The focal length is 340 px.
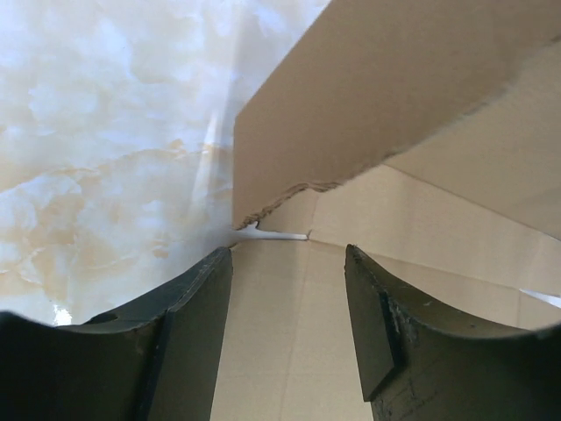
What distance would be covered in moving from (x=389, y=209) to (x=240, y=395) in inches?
5.78

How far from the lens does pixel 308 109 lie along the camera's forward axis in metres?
0.108

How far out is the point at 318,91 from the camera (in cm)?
10.5

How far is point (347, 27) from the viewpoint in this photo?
96 mm

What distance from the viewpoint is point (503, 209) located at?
10.90 inches

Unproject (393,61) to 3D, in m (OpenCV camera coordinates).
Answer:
(0.026, -0.036, 0.082)

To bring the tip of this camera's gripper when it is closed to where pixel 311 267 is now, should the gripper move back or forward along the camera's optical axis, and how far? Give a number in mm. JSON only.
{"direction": "forward", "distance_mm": 58}

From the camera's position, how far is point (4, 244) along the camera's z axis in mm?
134

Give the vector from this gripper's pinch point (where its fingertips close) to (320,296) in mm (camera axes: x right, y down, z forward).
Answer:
(21, 33, 60)

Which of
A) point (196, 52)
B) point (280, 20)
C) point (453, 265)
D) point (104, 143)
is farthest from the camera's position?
point (453, 265)

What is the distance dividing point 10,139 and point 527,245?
38.3cm

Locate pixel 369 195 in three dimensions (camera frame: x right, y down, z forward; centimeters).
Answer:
(5.6, -1.0, 22.5)

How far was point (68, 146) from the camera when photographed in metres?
0.147

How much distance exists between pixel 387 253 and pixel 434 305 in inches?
6.02

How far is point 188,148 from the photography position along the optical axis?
0.174 meters

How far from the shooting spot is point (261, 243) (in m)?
0.191

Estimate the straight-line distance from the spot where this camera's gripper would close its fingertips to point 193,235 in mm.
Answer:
53

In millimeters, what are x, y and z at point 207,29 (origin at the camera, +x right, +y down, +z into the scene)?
(-42, -97, 182)

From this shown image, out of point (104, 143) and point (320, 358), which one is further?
point (320, 358)

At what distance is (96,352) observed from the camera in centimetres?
4.8

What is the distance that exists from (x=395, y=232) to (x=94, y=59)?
7.91 inches

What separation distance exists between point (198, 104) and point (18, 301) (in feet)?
0.386

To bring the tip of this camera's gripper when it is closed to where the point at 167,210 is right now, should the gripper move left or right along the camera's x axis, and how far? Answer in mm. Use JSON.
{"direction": "left", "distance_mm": 58}

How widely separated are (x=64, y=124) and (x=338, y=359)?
0.641 feet

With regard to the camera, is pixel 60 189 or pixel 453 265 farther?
pixel 453 265

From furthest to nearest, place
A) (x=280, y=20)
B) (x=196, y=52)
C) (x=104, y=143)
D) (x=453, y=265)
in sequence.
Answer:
(x=453, y=265)
(x=280, y=20)
(x=196, y=52)
(x=104, y=143)

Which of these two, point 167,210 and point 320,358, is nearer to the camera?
point 167,210
